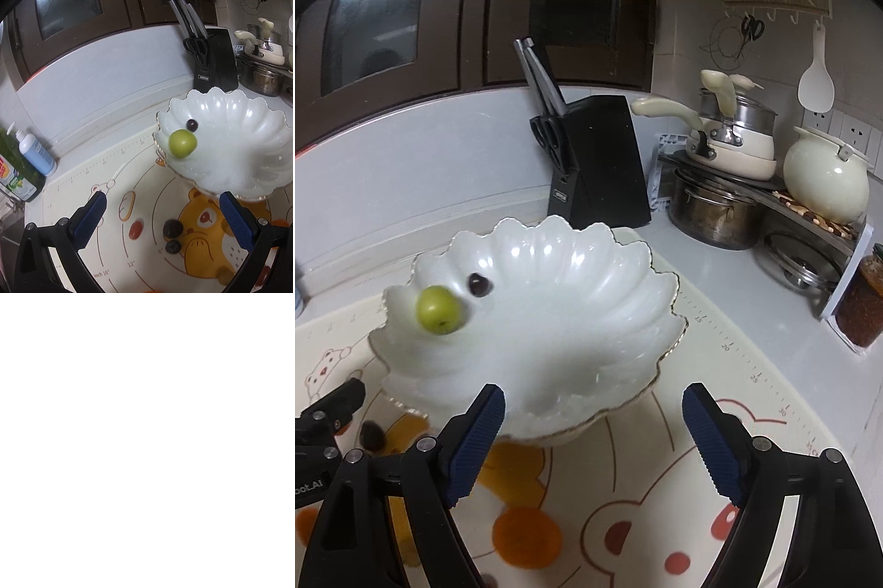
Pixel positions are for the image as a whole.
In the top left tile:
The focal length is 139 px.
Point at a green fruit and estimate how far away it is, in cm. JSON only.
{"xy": [183, 144], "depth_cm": 23.0}
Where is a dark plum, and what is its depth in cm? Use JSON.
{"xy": [173, 229], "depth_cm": 16.6}
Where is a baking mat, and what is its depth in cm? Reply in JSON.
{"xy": [113, 233], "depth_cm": 18.9}
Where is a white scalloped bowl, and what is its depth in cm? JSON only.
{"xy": [266, 139], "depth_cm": 24.3}
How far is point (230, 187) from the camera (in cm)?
20.2
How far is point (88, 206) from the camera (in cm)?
8.2
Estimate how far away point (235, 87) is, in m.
0.41
